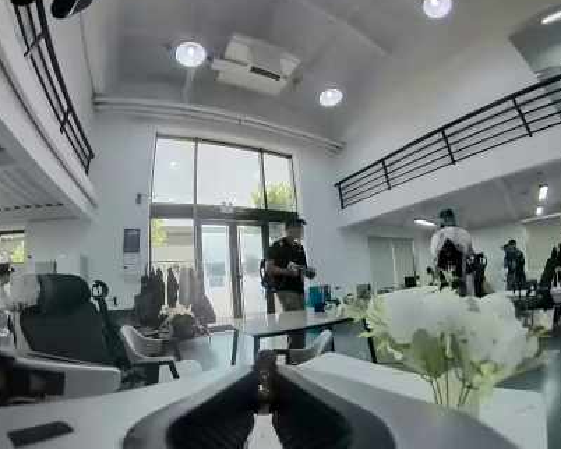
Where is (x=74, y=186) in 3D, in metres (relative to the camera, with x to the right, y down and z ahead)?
(-2.970, -0.711, 2.326)

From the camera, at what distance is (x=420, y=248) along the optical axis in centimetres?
697.8

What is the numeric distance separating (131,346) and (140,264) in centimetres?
281.1

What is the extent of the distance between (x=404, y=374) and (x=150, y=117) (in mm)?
5748

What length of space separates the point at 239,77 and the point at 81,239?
4.382m

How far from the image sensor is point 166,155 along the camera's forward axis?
436.5 cm

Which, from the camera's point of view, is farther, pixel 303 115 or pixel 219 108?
pixel 303 115

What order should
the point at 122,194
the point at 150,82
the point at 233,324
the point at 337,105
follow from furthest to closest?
the point at 337,105
the point at 150,82
the point at 122,194
the point at 233,324

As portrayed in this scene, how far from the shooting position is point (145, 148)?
3.949 meters

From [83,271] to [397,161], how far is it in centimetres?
643.6

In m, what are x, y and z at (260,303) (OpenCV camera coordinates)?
(-0.449, 1.778, 4.506)

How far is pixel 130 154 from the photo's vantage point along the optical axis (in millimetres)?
3748

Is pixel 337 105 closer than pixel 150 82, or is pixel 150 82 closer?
pixel 150 82

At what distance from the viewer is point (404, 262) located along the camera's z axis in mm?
6919

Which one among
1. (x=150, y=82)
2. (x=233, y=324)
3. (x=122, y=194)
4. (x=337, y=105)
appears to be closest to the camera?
(x=233, y=324)

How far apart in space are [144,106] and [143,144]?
81.1 centimetres

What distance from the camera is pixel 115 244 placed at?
3153mm

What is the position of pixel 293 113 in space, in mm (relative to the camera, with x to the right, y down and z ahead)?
(394, -3140, 5799)

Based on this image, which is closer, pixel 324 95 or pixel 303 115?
pixel 324 95

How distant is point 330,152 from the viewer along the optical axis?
6.407m

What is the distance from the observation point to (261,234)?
499.7 centimetres

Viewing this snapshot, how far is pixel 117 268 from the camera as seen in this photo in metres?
3.054

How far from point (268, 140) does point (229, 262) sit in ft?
10.879
